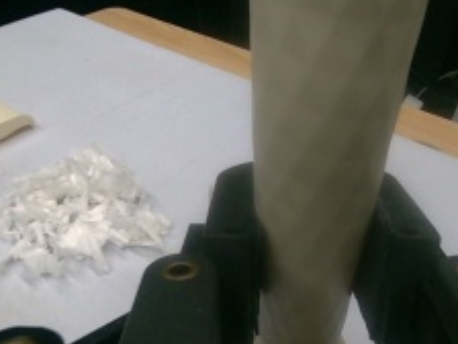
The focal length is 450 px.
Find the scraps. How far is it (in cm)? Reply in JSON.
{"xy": [74, 213], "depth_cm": 32.2}
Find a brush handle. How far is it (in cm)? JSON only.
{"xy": [326, 117], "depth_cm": 6.6}
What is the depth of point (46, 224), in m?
0.315
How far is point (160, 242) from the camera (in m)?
0.313
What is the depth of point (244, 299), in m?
0.079
